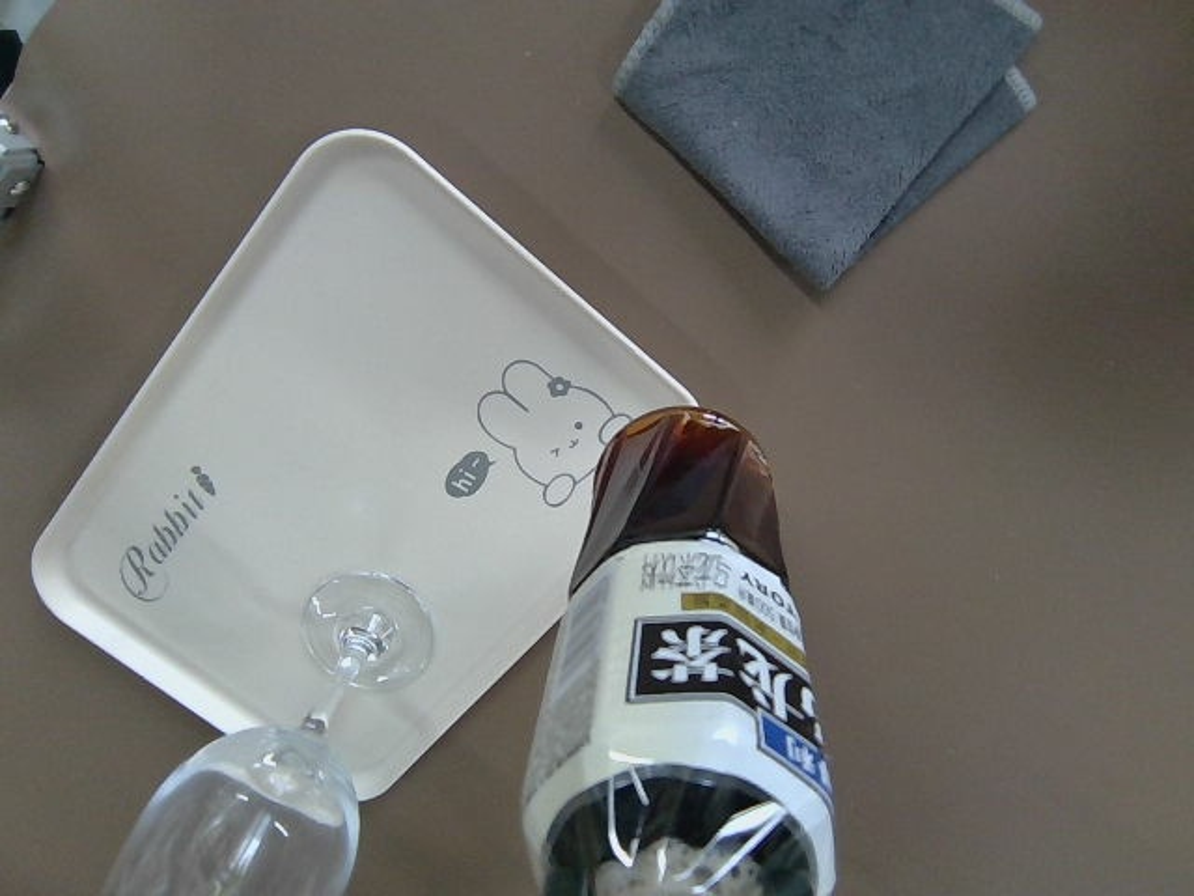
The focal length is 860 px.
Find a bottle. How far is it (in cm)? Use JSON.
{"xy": [678, 773], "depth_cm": 14.1}
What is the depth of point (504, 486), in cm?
41.9
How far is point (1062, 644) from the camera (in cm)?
43.1
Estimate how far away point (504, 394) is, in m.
0.402
